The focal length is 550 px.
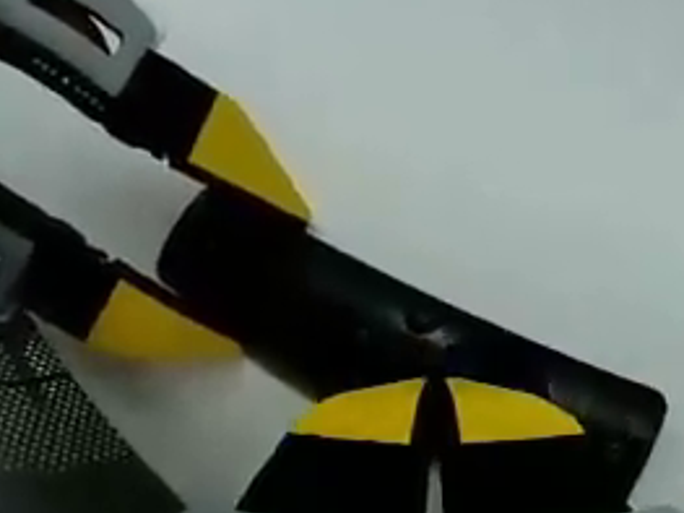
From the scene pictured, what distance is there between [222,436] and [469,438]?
0.331 feet

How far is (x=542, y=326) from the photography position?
0.145 meters

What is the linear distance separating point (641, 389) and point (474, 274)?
58 millimetres

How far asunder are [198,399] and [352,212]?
0.080 metres

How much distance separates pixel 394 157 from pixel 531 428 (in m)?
0.107

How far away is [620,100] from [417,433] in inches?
4.94

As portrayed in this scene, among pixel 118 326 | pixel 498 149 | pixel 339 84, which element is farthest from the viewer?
pixel 339 84

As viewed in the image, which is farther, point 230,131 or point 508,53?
point 508,53

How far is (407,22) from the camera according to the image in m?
0.188

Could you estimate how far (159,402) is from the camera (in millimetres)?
176

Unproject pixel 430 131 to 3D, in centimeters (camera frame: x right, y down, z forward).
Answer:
(2.8, -4.0, 17.3)

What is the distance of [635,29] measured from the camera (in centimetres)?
15.6

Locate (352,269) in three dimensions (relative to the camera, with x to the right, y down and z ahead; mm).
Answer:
(3, 4, 156)

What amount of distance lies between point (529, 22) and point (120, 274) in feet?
0.511

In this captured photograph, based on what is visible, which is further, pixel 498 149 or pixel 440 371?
pixel 498 149

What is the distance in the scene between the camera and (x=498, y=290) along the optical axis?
0.500 ft

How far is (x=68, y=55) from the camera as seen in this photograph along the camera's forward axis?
11.9cm

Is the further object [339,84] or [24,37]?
[339,84]

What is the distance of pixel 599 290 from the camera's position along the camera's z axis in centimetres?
14.2

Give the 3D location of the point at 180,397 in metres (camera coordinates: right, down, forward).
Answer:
(-0.054, 0.048, 0.174)

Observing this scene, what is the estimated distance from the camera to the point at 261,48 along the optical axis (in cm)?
20.8

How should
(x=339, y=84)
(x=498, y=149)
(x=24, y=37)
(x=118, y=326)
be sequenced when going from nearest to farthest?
(x=24, y=37)
(x=118, y=326)
(x=498, y=149)
(x=339, y=84)

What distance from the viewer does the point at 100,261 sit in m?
0.137
